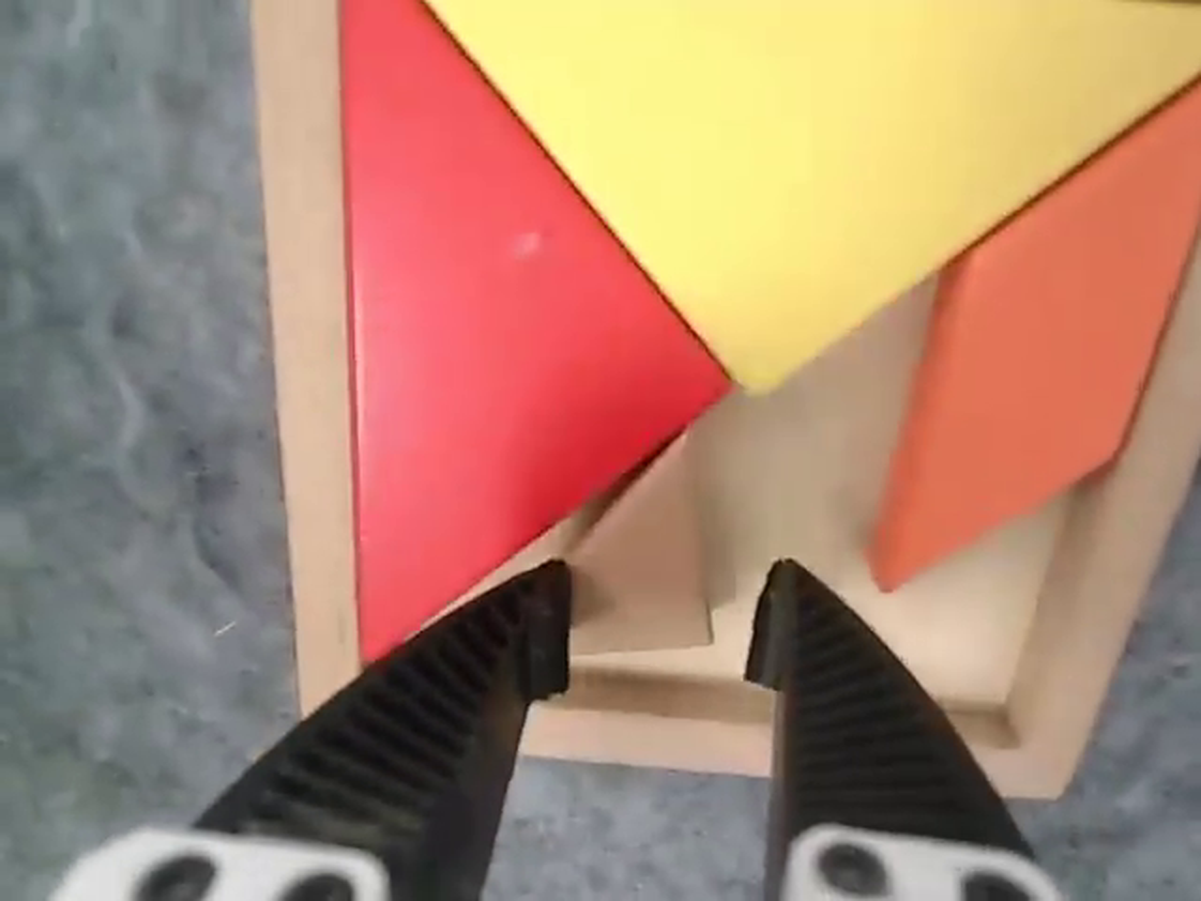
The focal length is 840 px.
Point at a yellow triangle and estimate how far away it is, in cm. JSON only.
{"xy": [807, 152], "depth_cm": 9.8}
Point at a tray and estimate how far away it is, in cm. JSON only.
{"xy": [303, 376], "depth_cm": 11.0}
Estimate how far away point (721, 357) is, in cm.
10.7
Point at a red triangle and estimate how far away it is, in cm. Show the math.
Pixel: (471, 376)
Edge pixels: (349, 330), (679, 319)
Size in the image = √((679 - 349)² + (330 - 319)²) = 330 px
Actual size ≈ 4.1 cm
Depth = focal length × actual size / size in the image = 840 × 4.1 / 330 = 10.4 cm
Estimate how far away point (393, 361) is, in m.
0.108
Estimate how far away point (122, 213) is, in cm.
11.1
